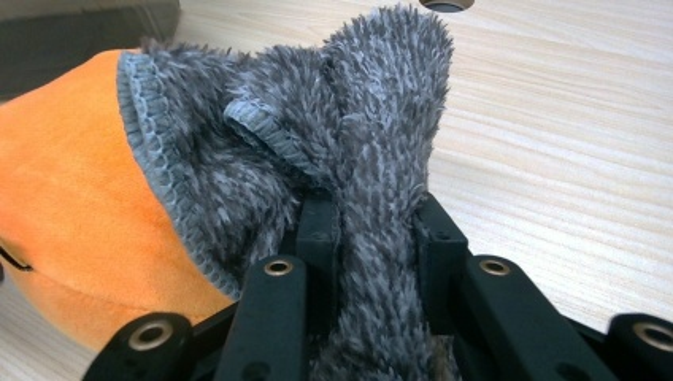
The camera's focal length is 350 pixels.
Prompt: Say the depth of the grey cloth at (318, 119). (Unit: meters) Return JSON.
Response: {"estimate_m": 0.093}

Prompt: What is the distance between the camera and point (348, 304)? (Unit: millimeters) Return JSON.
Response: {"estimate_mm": 78}

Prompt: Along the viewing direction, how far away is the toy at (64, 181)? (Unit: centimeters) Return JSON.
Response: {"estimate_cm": 12.7}

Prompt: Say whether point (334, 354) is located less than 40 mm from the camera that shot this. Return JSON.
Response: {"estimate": false}

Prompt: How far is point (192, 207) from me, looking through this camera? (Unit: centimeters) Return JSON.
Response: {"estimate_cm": 8.7}

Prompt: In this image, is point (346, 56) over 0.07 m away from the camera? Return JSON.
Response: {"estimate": true}

